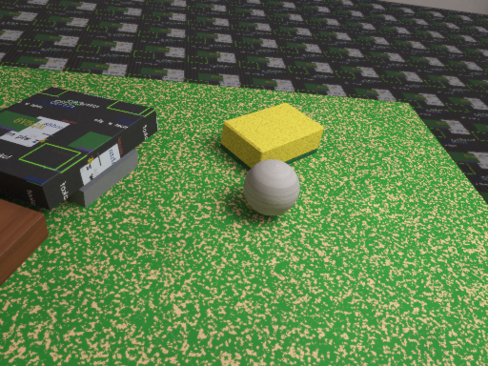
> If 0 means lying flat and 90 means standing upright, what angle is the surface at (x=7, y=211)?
0 deg
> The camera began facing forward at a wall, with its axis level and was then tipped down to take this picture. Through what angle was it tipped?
39 deg
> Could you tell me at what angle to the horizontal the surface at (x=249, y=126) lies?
0 deg
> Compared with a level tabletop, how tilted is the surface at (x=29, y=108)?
10 deg
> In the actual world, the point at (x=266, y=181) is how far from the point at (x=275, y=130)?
114mm
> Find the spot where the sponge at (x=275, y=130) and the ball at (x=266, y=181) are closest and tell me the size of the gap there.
22mm
